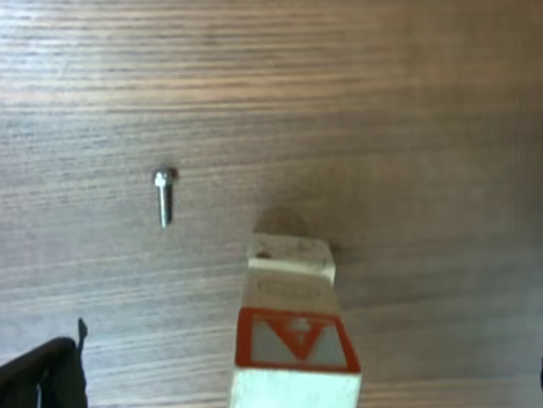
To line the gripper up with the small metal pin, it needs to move 0.058m to the left.
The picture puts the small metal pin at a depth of 0.181m.
